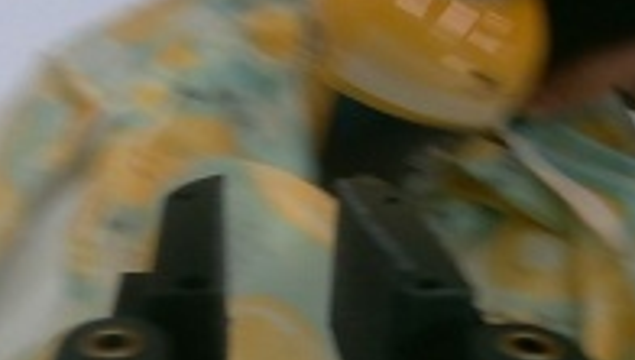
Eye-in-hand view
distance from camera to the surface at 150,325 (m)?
around 0.075m
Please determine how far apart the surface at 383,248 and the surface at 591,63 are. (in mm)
around 168mm
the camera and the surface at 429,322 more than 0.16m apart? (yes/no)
no
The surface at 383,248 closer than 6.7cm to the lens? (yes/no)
no
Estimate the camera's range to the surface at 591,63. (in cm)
around 23.7cm
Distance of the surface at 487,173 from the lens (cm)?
around 27.1cm
